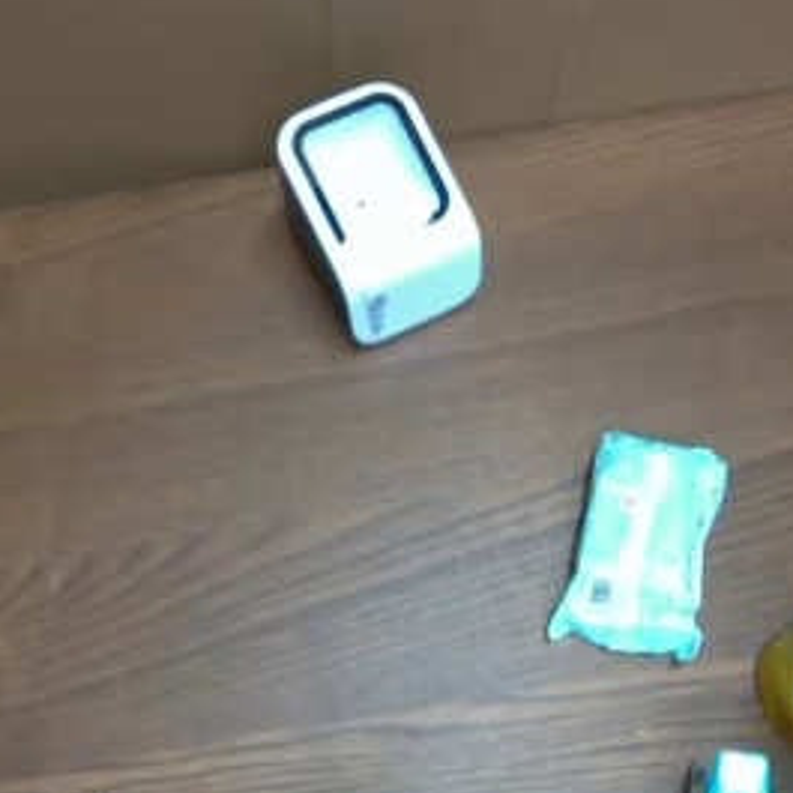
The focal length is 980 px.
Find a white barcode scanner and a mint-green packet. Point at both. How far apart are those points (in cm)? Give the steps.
White barcode scanner: pixel (378, 210), depth ≈ 55.9 cm
Mint-green packet: pixel (659, 483), depth ≈ 54.6 cm
Offset across the image ≈ 22.2 cm
Depth offset = 55.9 - 54.6 = 1.3 cm
Distance = √(offset across the image² + depth offset²) = √(22.2² + 1.3²) = 22.2 cm
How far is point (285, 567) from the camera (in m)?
0.562
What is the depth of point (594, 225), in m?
0.638
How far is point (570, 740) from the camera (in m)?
0.526
